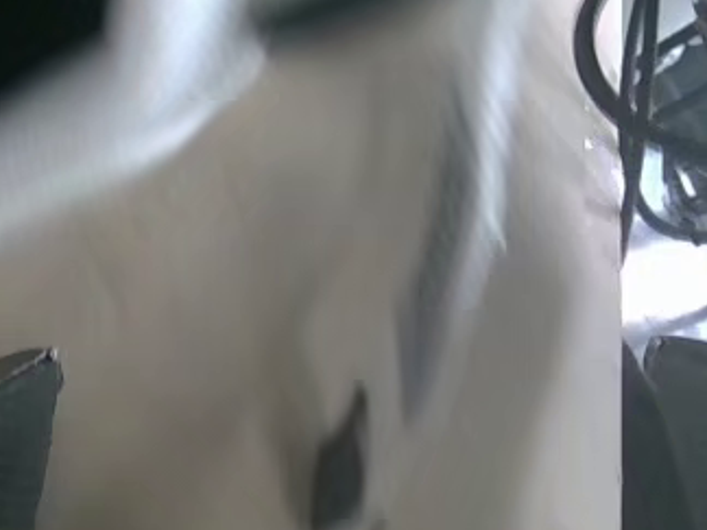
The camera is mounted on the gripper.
Query: Which is nearest the camera out of point (278,223) and point (90,358)?
Result: point (90,358)
Query: From where this photo was taken, how far away is point (548,520) (millimetres)? Number only.
Result: 191
Query: Estimate how far from the lens point (592,398) is. Answer in millimetres. Number only.
Result: 247
Query: Need depth of point (173,428) from the camera. Answer in millimetres. Number only.
Result: 116
Query: Depth estimate for point (46,286), please. Answer in millimetres. Number only.
Result: 111
Query: Need depth of point (249,398) from the camera. Answer in millimetres. Number only.
Result: 131
